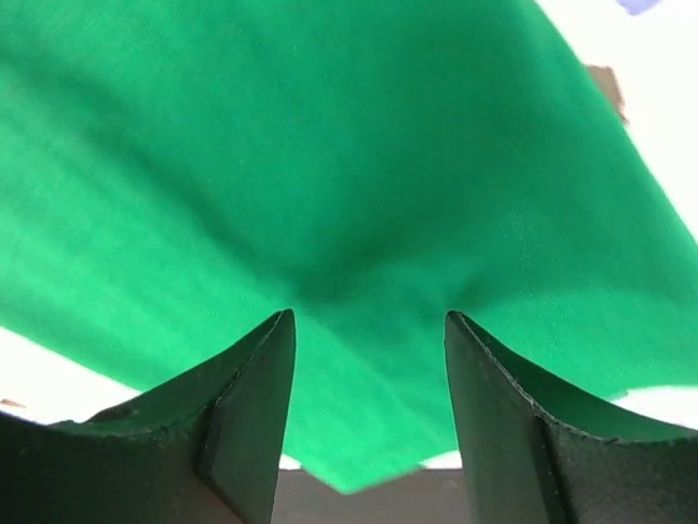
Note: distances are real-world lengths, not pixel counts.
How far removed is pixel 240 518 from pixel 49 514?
0.054m

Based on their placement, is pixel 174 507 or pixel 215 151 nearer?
pixel 174 507

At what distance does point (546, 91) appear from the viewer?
0.106 metres

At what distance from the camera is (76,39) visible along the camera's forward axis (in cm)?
11.5

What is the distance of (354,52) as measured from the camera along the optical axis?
107mm

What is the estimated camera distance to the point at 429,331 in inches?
6.66

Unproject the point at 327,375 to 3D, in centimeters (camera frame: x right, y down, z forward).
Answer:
(-0.8, 4.6, 20.1)

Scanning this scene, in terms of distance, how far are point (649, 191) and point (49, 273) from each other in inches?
7.60

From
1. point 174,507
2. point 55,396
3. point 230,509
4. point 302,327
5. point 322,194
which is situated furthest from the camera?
point 55,396

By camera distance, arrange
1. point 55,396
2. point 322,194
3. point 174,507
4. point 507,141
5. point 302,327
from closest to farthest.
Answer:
point 174,507 → point 507,141 → point 322,194 → point 302,327 → point 55,396

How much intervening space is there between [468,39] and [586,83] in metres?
0.028

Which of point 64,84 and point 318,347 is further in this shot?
point 318,347

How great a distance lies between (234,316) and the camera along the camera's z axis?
0.183 metres

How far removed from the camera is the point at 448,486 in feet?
0.897

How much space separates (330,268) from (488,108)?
6.9cm

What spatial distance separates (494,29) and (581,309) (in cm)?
9.2

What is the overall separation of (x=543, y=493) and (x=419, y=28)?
0.088 metres

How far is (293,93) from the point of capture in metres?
0.116

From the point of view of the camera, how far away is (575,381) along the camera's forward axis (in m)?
0.176

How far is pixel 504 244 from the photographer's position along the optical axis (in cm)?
13.8

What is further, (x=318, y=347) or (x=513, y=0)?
(x=318, y=347)

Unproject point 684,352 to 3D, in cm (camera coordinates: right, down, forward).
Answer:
(11.1, 3.0, 15.7)

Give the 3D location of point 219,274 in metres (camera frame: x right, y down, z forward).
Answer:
(-0.043, 0.004, 0.167)
